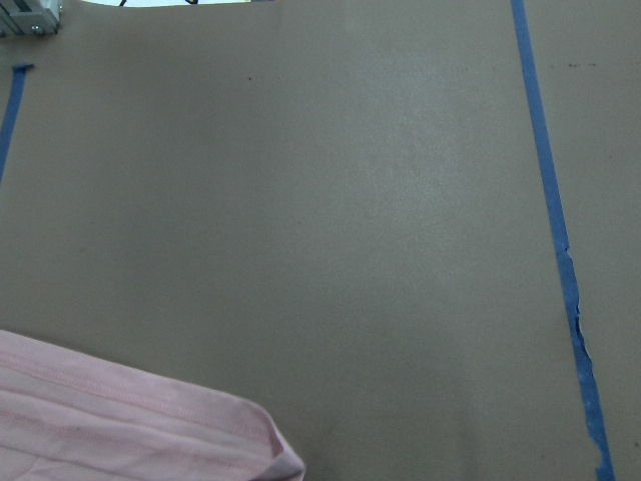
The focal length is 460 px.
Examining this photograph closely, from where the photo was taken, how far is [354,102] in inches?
13.83

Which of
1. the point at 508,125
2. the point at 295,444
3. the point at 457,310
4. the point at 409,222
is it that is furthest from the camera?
the point at 508,125

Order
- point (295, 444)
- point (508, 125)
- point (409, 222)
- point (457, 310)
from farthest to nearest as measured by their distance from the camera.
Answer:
point (508, 125) > point (409, 222) > point (457, 310) > point (295, 444)

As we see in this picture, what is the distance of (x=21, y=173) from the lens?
34.1cm

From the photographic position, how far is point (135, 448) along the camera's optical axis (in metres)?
0.276

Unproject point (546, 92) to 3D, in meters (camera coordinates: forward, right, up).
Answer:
(0.348, 0.169, 0.110)

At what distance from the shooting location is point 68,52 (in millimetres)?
377

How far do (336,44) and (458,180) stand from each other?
0.488 ft

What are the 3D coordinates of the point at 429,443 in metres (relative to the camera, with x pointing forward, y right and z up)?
(0.271, 0.063, -0.120)

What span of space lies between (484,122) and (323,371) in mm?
212

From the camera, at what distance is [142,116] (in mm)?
354

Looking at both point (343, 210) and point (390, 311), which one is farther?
point (343, 210)

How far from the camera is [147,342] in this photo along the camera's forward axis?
297 mm

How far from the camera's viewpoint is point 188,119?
0.351 m

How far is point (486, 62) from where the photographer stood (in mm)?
359

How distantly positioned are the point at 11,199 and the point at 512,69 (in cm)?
38.6

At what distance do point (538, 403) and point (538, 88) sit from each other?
22.6cm

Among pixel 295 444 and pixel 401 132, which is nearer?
pixel 295 444

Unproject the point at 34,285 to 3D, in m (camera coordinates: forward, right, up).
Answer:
(0.313, -0.194, -0.031)

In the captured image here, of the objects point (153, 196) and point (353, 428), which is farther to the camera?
point (153, 196)

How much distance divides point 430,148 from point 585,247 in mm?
123

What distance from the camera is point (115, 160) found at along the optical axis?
1.121ft
